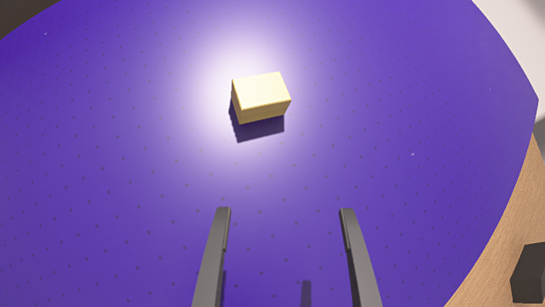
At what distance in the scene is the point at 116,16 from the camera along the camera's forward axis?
0.756 feet

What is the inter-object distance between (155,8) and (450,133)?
0.44 m

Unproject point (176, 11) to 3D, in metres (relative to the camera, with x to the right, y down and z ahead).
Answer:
(-0.121, -0.179, 0.248)

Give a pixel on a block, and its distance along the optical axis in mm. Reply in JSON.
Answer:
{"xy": [260, 96], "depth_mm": 194}

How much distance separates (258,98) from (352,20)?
0.23 meters

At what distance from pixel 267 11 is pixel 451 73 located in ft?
1.10

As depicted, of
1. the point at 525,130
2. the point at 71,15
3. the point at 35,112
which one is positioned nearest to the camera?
the point at 35,112

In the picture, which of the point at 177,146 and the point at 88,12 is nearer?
the point at 177,146

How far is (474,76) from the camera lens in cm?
35.3

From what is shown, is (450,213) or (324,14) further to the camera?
(324,14)

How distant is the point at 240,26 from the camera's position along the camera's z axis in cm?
25.5

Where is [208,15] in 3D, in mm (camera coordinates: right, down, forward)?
(-79, -170, 253)

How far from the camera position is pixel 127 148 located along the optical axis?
18.5 cm

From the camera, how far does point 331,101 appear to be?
242mm

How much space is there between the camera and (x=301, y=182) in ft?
0.68

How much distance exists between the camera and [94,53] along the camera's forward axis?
208mm

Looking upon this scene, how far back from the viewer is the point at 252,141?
0.21 m

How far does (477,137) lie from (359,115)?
0.24 m
